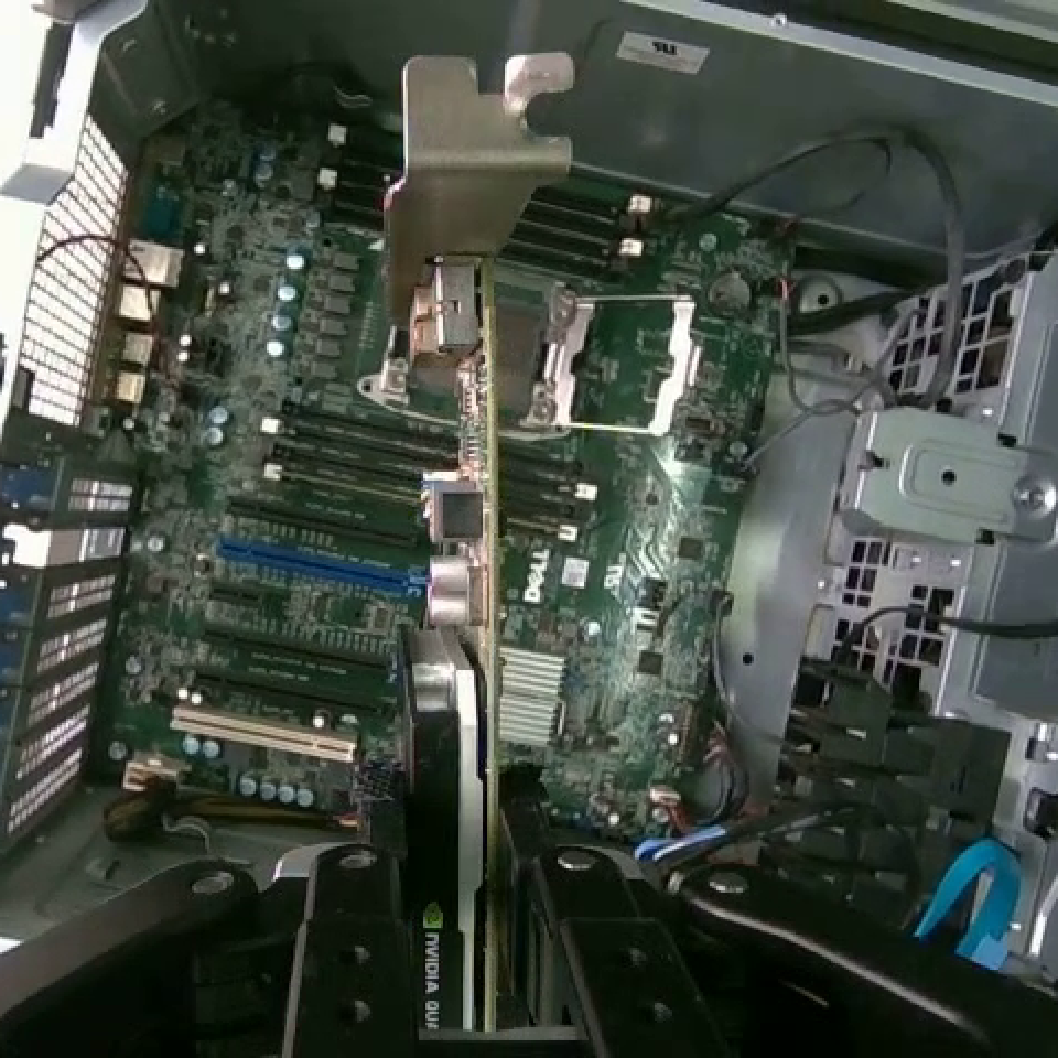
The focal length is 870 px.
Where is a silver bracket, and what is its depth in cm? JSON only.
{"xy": [929, 474], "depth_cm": 34.5}
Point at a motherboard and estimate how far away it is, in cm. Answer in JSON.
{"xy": [278, 417], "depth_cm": 40.8}
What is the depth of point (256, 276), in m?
0.41
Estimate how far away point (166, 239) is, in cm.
39.7
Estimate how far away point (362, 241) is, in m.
0.41
